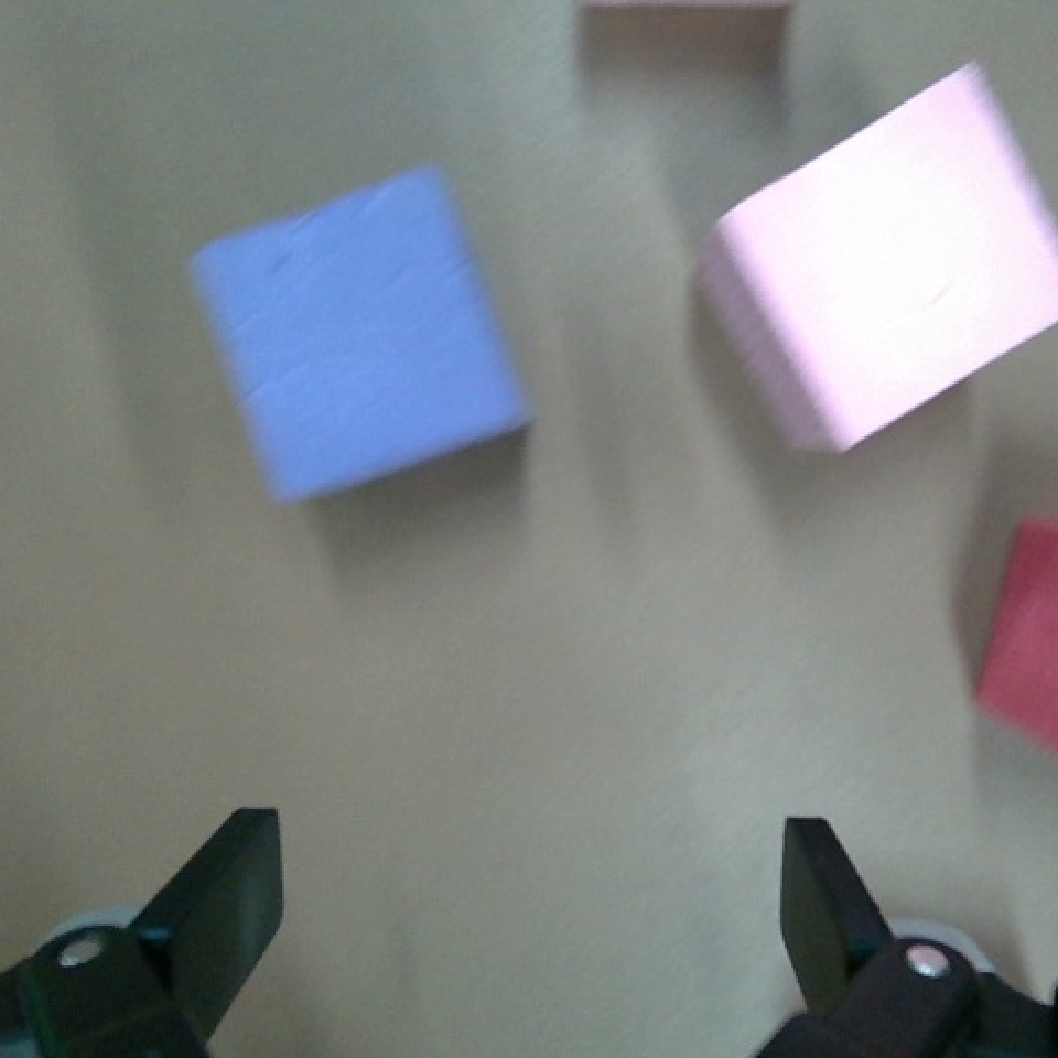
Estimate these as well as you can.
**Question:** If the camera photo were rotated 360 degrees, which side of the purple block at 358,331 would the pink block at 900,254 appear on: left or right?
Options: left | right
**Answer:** right

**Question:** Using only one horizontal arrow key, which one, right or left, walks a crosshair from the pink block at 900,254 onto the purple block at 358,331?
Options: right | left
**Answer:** left

